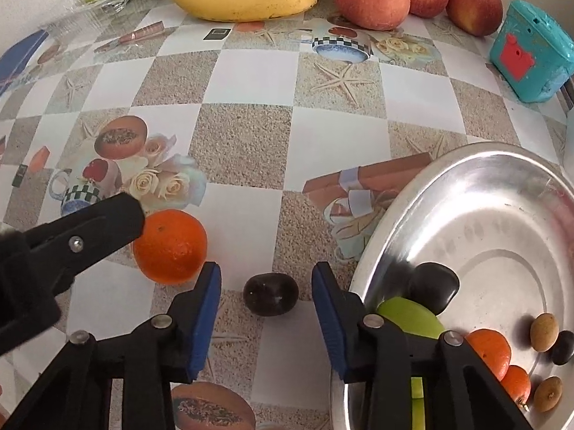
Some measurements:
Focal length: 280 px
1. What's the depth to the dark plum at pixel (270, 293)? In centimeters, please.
Looks like 12.2 centimeters.
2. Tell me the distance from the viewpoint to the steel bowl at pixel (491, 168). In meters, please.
Its depth is about 0.128 meters.
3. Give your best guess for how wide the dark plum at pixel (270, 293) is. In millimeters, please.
Best guess: 27 millimeters.
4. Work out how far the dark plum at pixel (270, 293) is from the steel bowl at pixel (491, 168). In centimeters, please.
It's about 15.1 centimeters.
